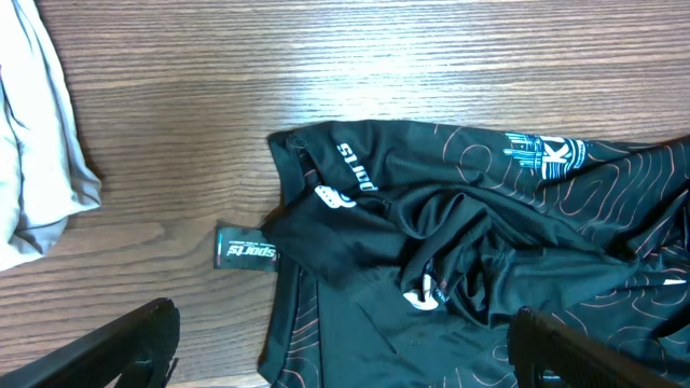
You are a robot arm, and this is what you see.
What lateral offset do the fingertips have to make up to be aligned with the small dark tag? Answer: left: 7.0 centimetres
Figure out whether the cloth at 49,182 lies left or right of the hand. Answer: left
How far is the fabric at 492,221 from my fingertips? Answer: 19.8 centimetres
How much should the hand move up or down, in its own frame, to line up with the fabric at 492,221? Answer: down: 6.0 centimetres
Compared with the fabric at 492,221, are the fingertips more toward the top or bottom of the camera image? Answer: bottom
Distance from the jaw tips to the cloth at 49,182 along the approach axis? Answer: 10.1 centimetres
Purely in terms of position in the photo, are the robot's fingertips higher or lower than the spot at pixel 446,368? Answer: higher
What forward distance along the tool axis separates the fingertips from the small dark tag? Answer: 13.1 centimetres
